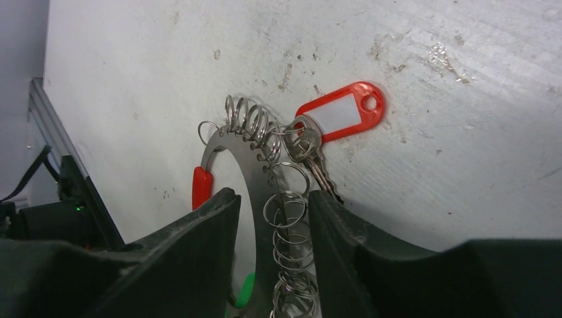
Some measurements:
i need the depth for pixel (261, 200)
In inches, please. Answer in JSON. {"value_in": 7}
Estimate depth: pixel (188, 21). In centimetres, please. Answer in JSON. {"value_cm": 21}
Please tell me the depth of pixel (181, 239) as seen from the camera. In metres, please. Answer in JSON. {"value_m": 0.08}
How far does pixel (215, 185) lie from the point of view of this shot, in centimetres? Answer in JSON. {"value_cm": 21}
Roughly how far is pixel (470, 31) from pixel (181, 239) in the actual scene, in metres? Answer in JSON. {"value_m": 0.12}
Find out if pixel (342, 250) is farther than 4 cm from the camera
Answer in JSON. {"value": true}
